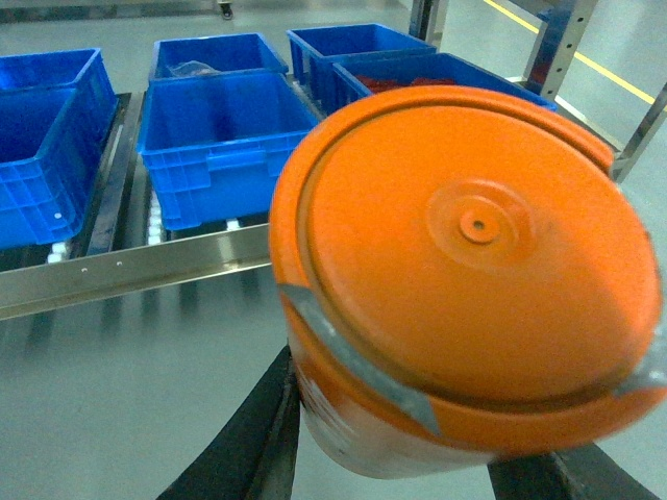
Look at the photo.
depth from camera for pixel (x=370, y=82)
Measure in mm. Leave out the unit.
1118
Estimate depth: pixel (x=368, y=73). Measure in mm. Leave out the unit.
1142
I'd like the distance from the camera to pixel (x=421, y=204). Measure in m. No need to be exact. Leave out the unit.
0.06
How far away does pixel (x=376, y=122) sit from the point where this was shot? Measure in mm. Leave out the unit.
65
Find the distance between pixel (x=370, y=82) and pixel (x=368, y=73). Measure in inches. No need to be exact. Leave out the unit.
2
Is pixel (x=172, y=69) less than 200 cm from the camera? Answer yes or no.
Yes.
